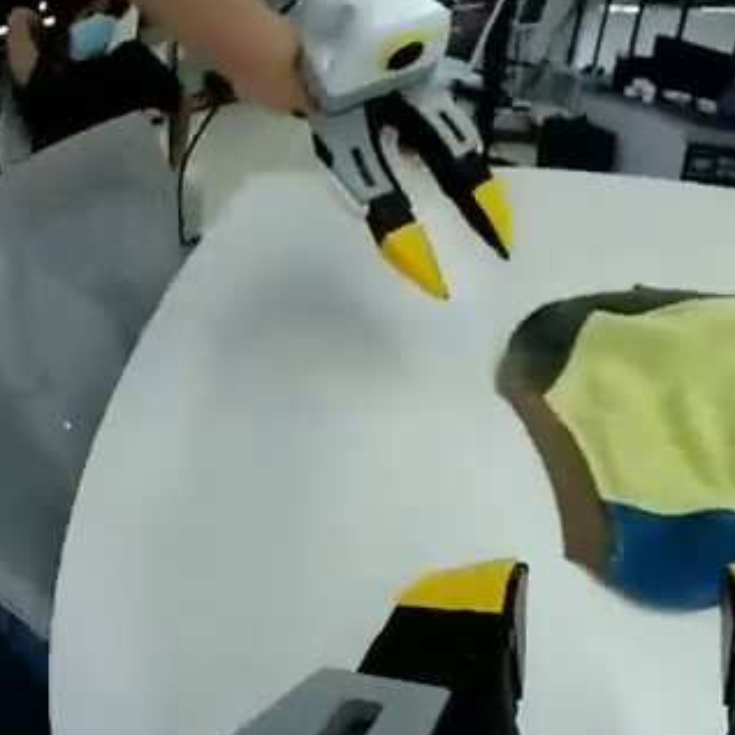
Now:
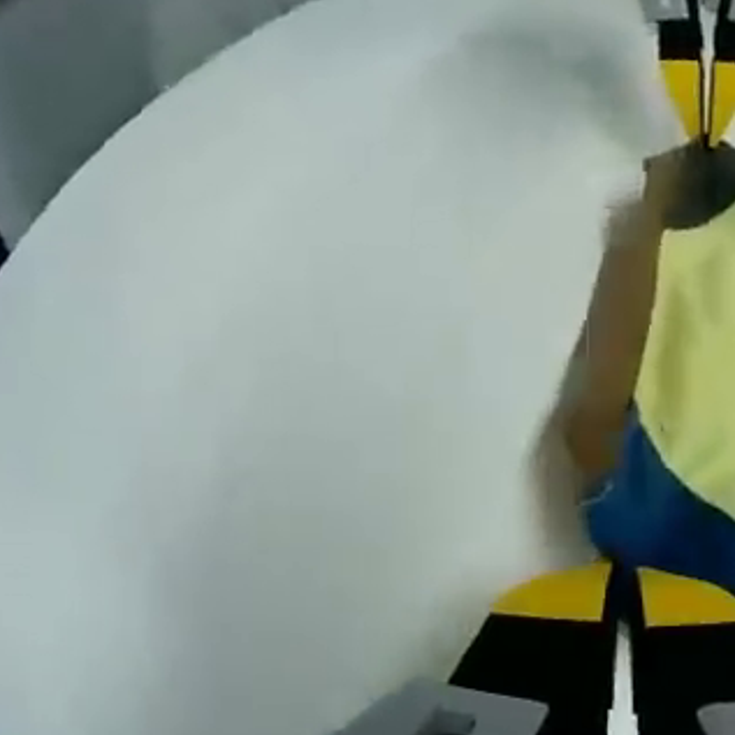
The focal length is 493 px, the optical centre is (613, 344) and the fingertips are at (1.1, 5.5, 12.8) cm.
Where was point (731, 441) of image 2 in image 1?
[676, 471]
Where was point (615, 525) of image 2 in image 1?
[636, 558]
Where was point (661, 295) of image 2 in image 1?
[576, 431]
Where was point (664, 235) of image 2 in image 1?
[546, 398]
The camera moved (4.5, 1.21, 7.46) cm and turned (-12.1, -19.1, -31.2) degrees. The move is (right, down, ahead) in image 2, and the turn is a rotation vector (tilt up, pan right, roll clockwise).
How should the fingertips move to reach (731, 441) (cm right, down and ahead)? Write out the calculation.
Match in image 1: (676, 471)
Lens distortion: small
With the camera's turn undone = (676, 471) rotated by (12.1, 19.1, 31.2) degrees = (789, 434)
Parallax in x = 789 - 731 = 58 px
Pixels from centre = 789 - 613 = 176 px
Depth = (focal length * move right - pixels from centre * move ahead) / parallax = (493 * 4.5 - 176 * 7.46) / 58 = (2218.5 - 1312.96) / 58 = 905.54 / 58 = 15.6 cm
Right of the camera ~ 3.9 cm
Down from the camera ~ 3.2 cm
From the fingertips = (right, down, depth) - fingertips = (3.9, 3.2, 15.6) - (1.1, 5.5, 12.8) = (2.8, -2.3, 2.8) cm
Between the fingers? no
